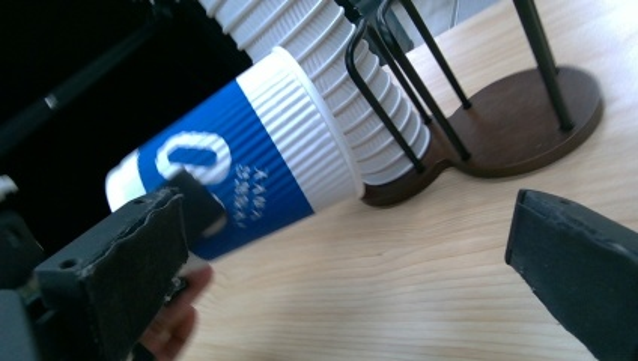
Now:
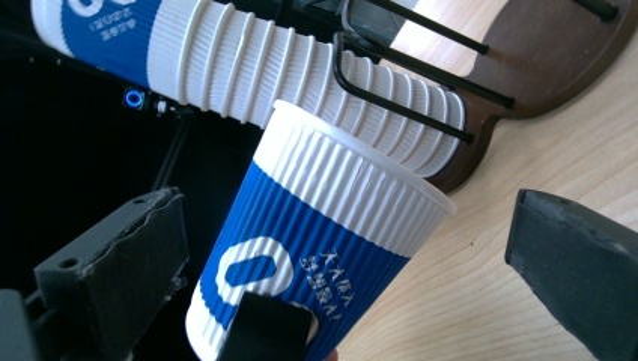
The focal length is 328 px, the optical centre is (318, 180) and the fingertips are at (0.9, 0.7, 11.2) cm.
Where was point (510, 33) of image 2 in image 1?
[493, 103]
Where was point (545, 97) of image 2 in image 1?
[494, 164]
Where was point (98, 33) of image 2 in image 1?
out of view
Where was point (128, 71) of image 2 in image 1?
out of view
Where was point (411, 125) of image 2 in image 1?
[383, 133]
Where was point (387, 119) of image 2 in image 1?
[367, 117]
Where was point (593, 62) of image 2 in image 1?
[539, 155]
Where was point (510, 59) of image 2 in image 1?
[483, 123]
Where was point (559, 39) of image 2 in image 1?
[525, 126]
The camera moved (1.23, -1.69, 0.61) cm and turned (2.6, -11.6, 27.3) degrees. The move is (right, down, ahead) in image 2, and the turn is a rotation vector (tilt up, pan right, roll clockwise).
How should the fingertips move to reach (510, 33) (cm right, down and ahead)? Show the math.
Same point in image 1: (493, 103)
Lens distortion: small
Corrected for the turn = (493, 103) rotated by (-2.6, 11.6, -27.3) degrees = (522, 14)
Disparity in y = 14 - 33 = -19 px
Pixels from centre = 14 - 180 = -166 px
Depth = (focal length × move down - pixels from centre × move ahead) / disparity = (328 × (-1.69) - (-166) × 0.61) / (-19) = (-554.32 - (-101.26)) / (-19) = -453.06 / (-19) = 23.8 cm
Right of the camera ≈ 14.1 cm
Down from the camera ≈ -10.7 cm
From the fingertips = (right, down, depth) - fingertips = (14.1, -10.7, 23.8) - (0.9, 0.7, 11.2) = (13.2, -11.4, 12.6) cm
Between the fingers? no
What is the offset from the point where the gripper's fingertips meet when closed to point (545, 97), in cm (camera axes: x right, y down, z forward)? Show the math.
Same point in image 1: (494, 164)
Lens distortion: small
Corrected for the turn = (494, 164) rotated by (-2.6, 11.6, -27.3) degrees = (558, 71)
Disparity in y = 71 - 97 = -26 px
Pixels from centre = 71 - 180 = -109 px
Depth = (focal length × move down - pixels from centre × move ahead) / disparity = (328 × (-1.69) - (-109) × 0.61) / (-26) = (-554.32 - (-66.49)) / (-26) = -487.83 / (-26) = 18.8 cm
Right of the camera ≈ 13.2 cm
Down from the camera ≈ -4.8 cm
From the fingertips = (right, down, depth) - fingertips = (13.2, -4.8, 18.8) - (0.9, 0.7, 11.2) = (12.3, -5.5, 7.6) cm
Between the fingers? no
